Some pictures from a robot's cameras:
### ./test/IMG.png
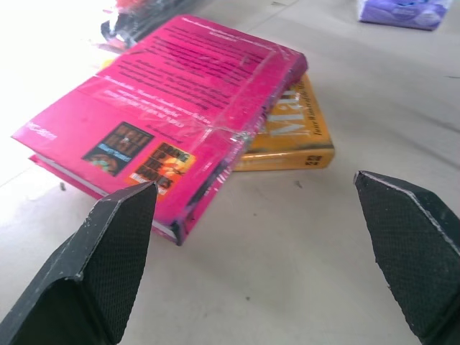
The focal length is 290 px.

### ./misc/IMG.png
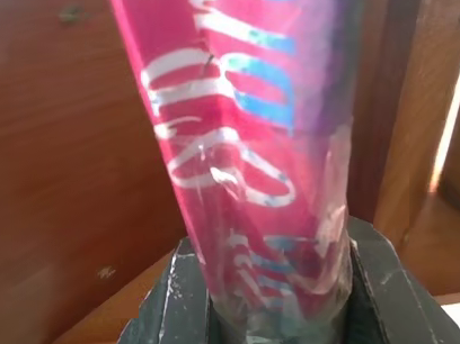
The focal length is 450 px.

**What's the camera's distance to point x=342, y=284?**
0.063 m

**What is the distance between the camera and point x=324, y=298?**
0.060 m

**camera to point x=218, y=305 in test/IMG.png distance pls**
0.170 m

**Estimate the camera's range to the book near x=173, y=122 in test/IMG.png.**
0.179 m

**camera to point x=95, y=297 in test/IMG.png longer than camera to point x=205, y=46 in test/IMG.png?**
No

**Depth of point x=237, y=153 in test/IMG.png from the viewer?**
0.175 m

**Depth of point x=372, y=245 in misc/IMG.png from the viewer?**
0.076 m

